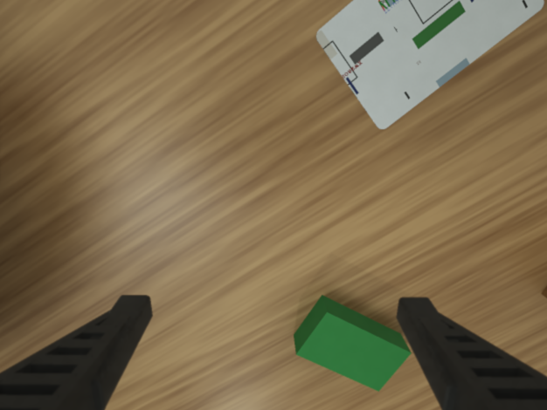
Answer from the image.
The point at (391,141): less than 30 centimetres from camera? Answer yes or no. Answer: yes
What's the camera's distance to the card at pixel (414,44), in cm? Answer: 16
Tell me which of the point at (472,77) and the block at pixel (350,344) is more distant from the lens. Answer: block at pixel (350,344)
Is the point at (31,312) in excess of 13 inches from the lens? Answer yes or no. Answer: no
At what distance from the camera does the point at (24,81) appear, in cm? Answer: 16
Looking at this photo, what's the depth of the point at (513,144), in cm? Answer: 18
